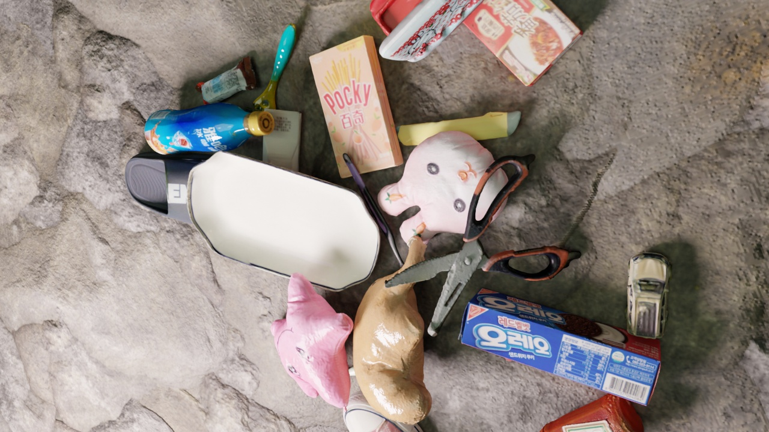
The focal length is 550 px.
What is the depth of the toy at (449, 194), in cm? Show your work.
Opposite edges: (400, 233), (494, 159)
Real span ≈ 14.0 cm
Span in pixels = √((494 - 400)² + (233 - 159)²) = 120 px
Depth = focal length × real span / span in pixels = 550 × 14.0 / 120 = 64.2 cm
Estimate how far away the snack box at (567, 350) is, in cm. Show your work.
Opposite edges: (463, 312), (658, 376)
Real span ≈ 22.8 cm
Span in pixels = √((658 - 463)² + (376 - 312)²) = 205 px
Depth = focal length × real span / span in pixels = 550 × 22.8 / 205 = 61.2 cm
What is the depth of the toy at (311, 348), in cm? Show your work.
Opposite edges: (293, 274), (344, 407)
Real span ≈ 18.8 cm
Span in pixels = √((344 - 293)² + (407 - 274)²) = 142 px
Depth = focal length × real span / span in pixels = 550 × 18.8 / 142 = 72.8 cm
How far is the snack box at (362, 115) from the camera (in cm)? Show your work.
Opposite edges: (341, 43), (372, 171)
Real span ≈ 16.2 cm
Span in pixels = √((372 - 341)² + (171 - 43)²) = 132 px
Depth = focal length × real span / span in pixels = 550 × 16.2 / 132 = 67.5 cm
